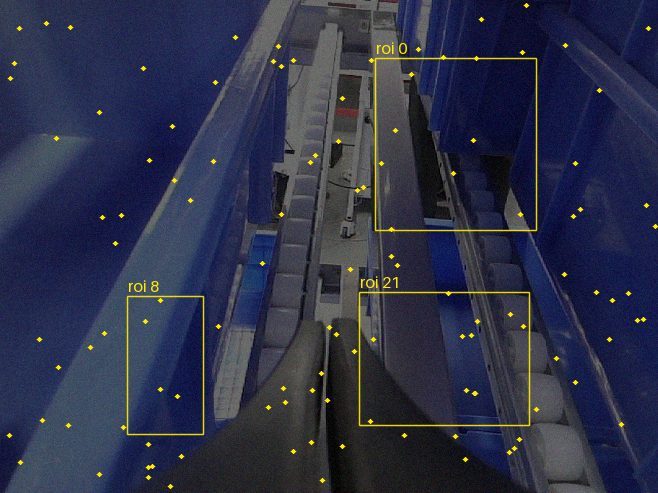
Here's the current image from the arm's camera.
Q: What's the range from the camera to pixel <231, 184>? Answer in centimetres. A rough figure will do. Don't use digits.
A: Nineteen centimetres
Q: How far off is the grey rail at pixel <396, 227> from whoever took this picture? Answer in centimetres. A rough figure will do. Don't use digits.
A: Thirty-nine centimetres
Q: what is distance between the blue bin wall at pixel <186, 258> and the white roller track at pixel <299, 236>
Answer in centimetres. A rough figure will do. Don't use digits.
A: Thirty centimetres
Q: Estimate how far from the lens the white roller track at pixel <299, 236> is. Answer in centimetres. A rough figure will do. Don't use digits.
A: Forty-four centimetres
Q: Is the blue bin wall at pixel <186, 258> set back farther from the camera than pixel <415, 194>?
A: No
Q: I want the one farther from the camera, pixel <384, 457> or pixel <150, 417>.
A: Pixel <150, 417>
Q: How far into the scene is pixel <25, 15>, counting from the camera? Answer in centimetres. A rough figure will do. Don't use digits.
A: Forty-four centimetres
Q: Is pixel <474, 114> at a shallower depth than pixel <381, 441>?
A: No
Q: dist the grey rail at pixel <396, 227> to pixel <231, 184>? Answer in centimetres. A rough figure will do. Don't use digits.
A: Twenty-two centimetres
